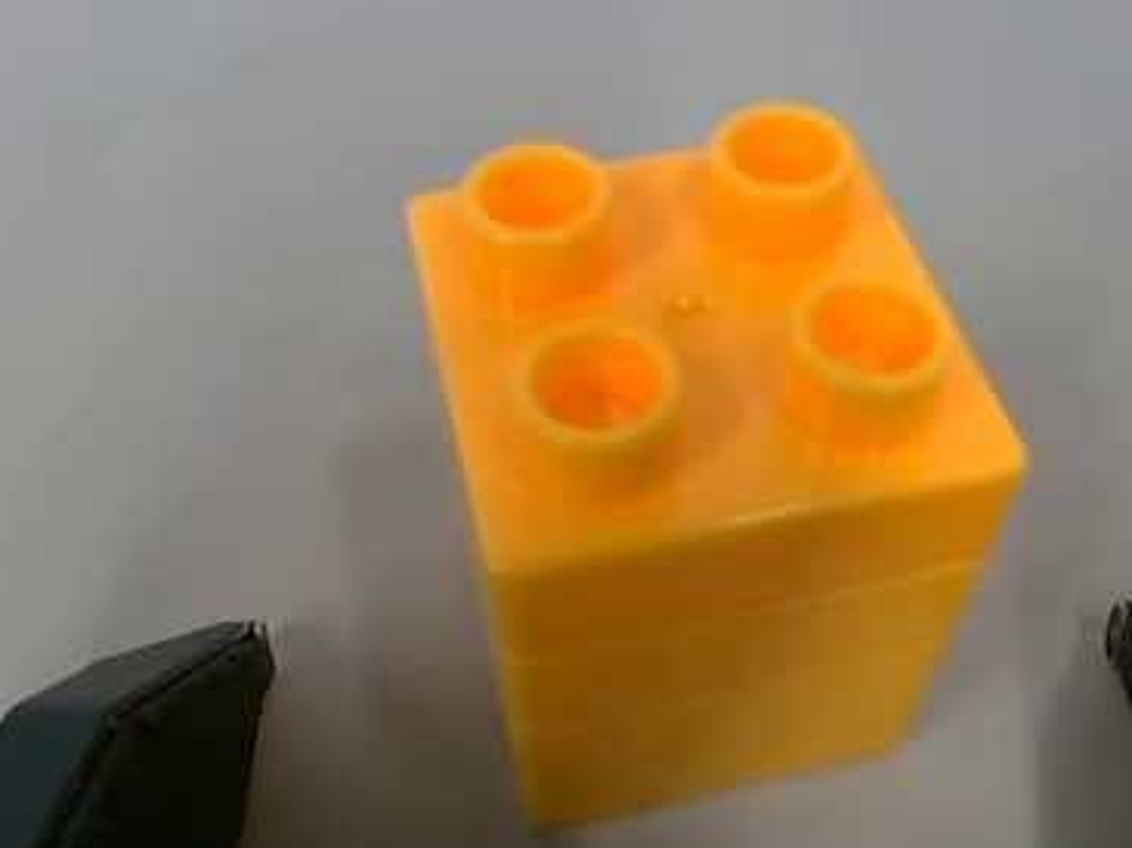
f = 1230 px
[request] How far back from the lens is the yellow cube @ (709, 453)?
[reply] I'd say 74 millimetres.
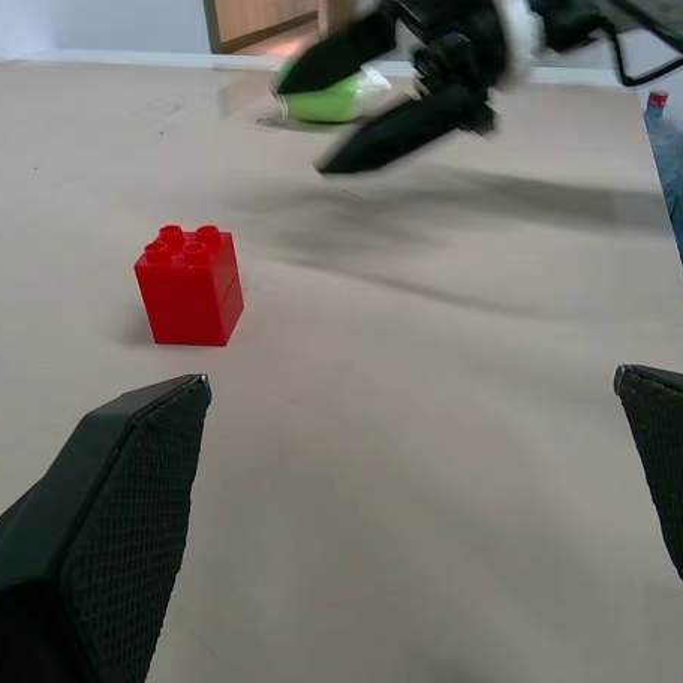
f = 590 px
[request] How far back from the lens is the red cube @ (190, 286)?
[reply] I'd say 222 millimetres.
